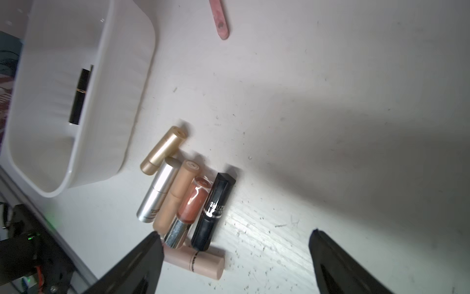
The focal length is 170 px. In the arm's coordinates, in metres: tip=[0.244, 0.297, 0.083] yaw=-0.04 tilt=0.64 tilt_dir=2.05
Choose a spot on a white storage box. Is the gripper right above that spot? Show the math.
White storage box: at (80, 34)
Spot straight below the gripper: (262, 206)
Error right in the picture ~ -0.272 m
Error up in the picture ~ 0.217 m
Picture right, in the arm's axes = (cos(yaw), sin(yaw)) = (cos(-0.04), sin(-0.04)) = (0.999, -0.040)
Picture up, in the arm's axes = (-sin(yaw), cos(yaw)) = (0.040, 0.999)
Move = error right * picture right + error up * picture up = -0.272 * (0.999, -0.040) + 0.217 * (0.040, 0.999) = (-0.263, 0.228) m
Goal = tip + move = (0.244, 0.297) + (-0.263, 0.228) = (-0.019, 0.525) m
Distance to move = sqrt((-0.263)**2 + 0.228**2) = 0.348 m
Lined up (within 0.02 m)? 0.348 >= 0.02, so no
